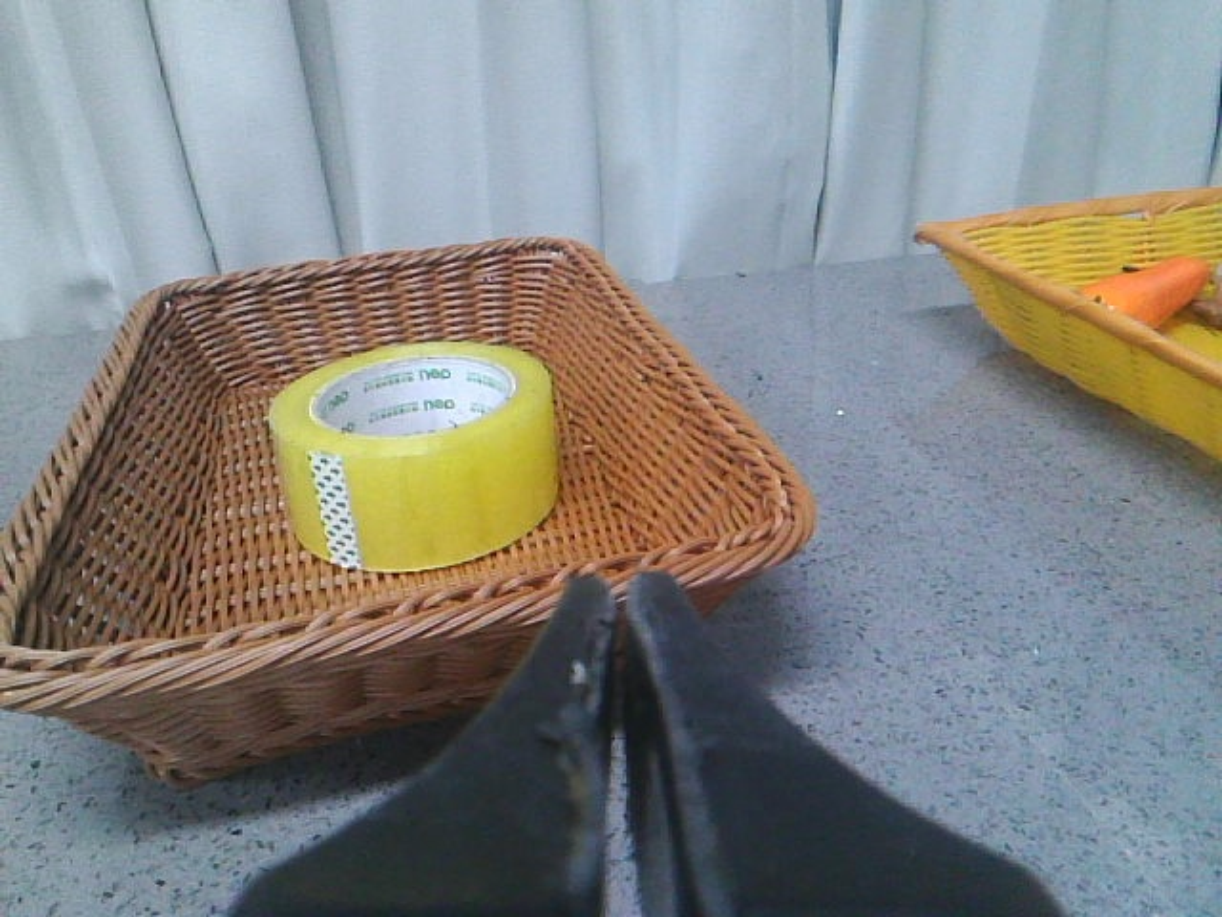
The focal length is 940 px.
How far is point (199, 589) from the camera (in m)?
0.355
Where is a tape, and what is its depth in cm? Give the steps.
Position in the image: (413, 447)
Edge pixels: (280, 470), (554, 442)
Size in the image = √((554 - 280)² + (470 - 442)²) = 275 px
Real size ≈ 10.3 cm
Distance from the camera = focal length × real size / size in the image = 940 × 10.3 / 275 = 35.2 cm
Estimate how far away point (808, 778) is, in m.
0.068
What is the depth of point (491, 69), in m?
0.610
